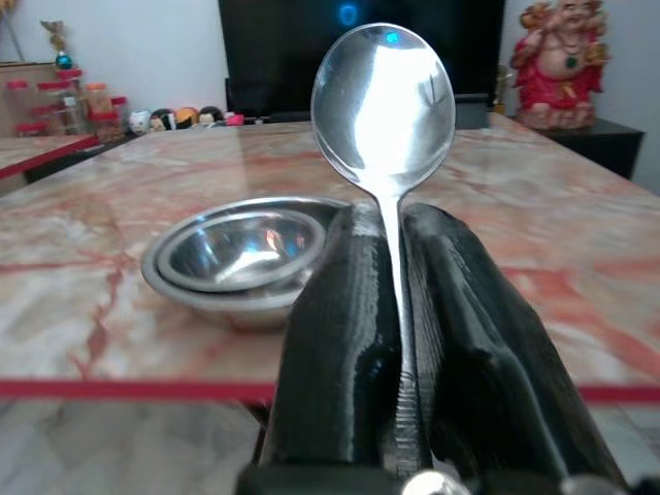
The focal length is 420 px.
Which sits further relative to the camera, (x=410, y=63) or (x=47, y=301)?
(x=47, y=301)

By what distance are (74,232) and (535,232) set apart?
0.47 metres

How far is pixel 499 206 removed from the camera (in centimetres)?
43.9

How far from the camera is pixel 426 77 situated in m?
0.12

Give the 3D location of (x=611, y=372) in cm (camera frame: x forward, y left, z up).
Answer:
(22.2, -15.2, -7.0)

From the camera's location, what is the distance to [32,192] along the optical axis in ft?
2.04

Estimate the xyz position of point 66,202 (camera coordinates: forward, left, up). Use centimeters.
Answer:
(55.8, 35.5, 5.4)

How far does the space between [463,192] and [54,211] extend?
509 mm

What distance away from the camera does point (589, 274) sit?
0.31 m

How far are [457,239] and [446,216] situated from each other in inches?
0.63

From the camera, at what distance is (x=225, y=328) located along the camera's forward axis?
0.891 ft

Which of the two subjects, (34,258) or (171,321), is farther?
(34,258)

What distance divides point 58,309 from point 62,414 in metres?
1.07

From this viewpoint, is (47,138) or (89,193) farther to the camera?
(47,138)

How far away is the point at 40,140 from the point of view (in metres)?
1.02

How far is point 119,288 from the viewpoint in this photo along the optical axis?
33.1cm

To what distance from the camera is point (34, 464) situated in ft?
3.26
